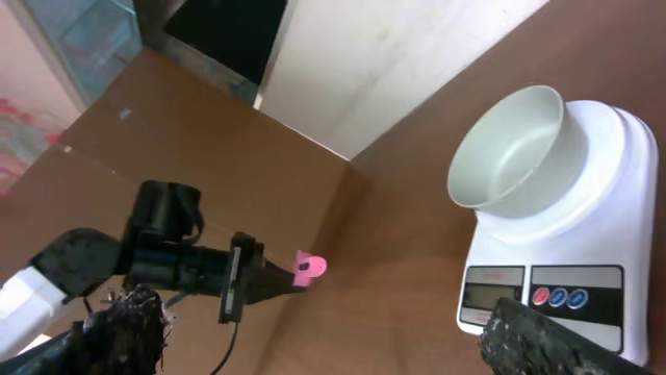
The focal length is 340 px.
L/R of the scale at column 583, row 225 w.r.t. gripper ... right
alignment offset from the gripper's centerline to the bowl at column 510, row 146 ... 18.0 cm to the right, 3.2 cm down
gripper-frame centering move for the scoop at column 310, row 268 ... 2.6 cm to the left, 19.0 cm down
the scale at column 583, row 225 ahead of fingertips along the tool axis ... 14.7 cm
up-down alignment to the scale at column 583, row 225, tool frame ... 6.0 cm down
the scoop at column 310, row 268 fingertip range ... 32.5 cm
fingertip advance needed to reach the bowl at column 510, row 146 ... 25.5 cm
